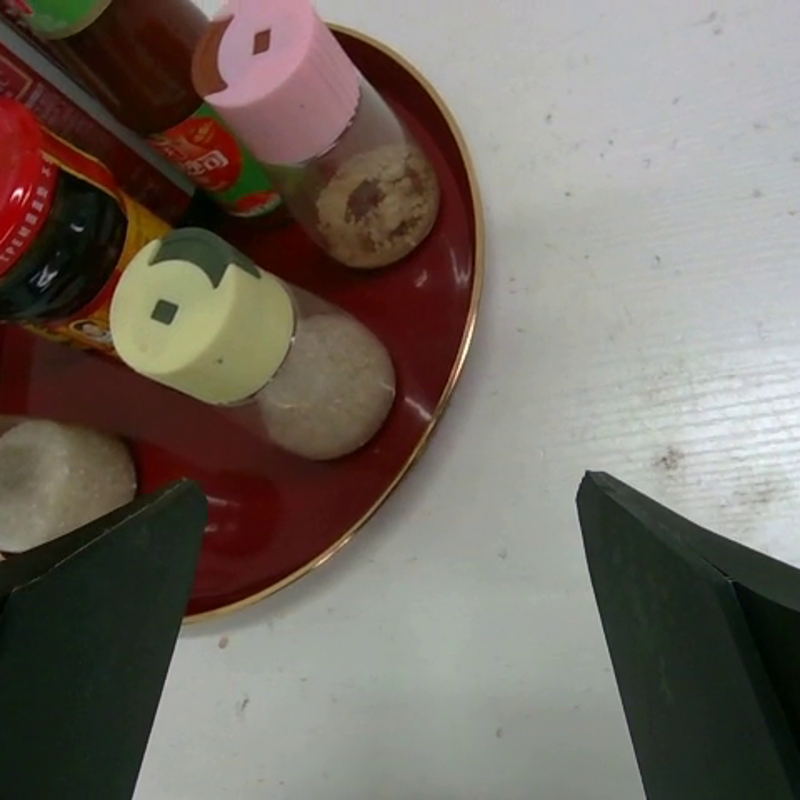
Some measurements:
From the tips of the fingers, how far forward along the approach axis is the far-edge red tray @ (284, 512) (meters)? About 0.068 meters
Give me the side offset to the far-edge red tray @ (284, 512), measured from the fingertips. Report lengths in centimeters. 5.0 centimeters left
